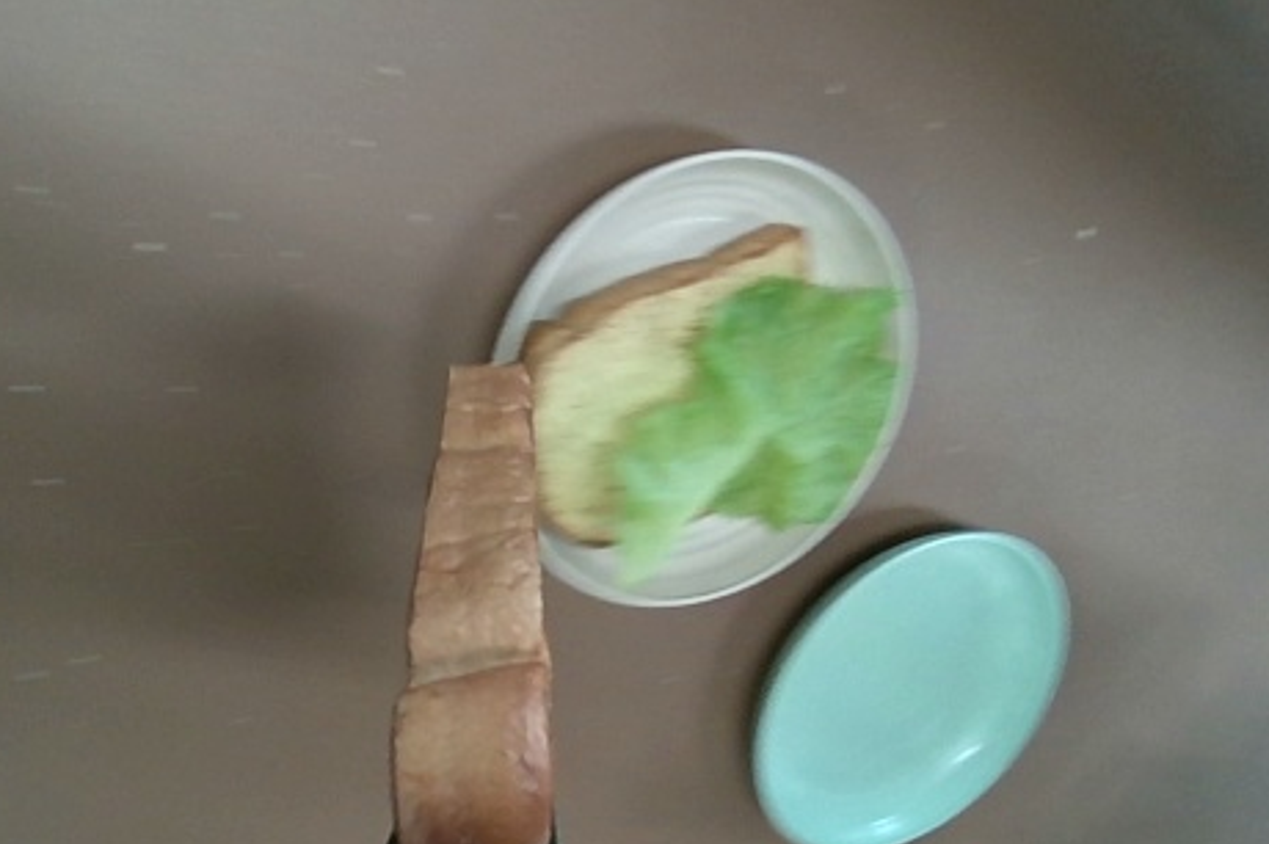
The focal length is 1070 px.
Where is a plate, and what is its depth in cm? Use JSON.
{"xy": [914, 682], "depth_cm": 60.0}
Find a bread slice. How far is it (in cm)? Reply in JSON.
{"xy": [613, 357], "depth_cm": 42.3}
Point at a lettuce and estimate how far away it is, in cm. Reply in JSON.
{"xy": [768, 439], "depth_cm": 47.0}
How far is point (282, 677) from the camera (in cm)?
44.7
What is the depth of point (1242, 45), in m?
0.534
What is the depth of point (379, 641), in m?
0.460
